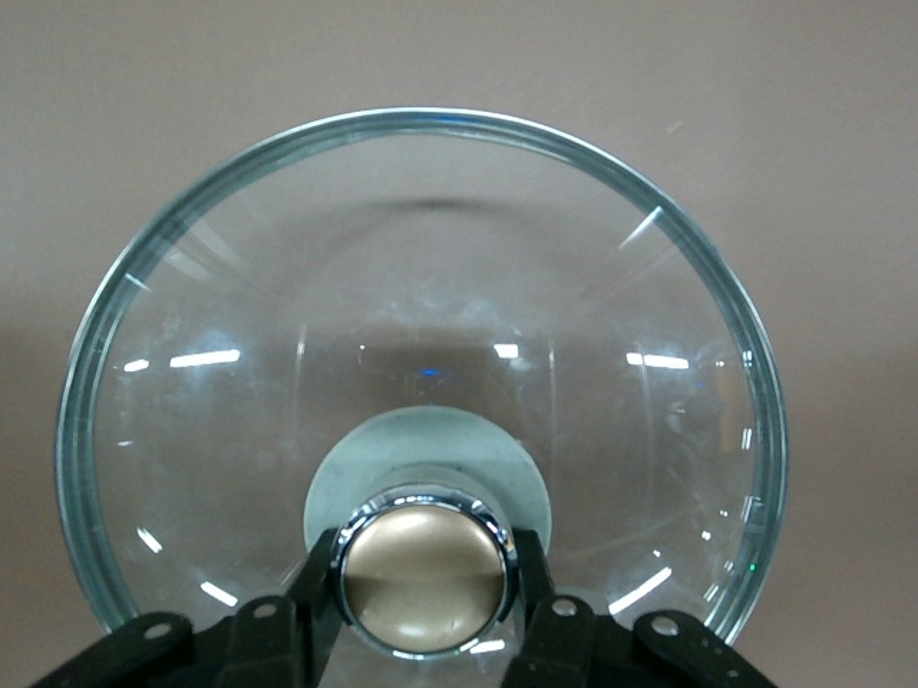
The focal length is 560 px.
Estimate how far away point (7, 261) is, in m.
0.260
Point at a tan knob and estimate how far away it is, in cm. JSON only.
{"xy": [422, 572], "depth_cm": 12.8}
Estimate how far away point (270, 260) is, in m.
0.245
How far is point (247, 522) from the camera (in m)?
0.254
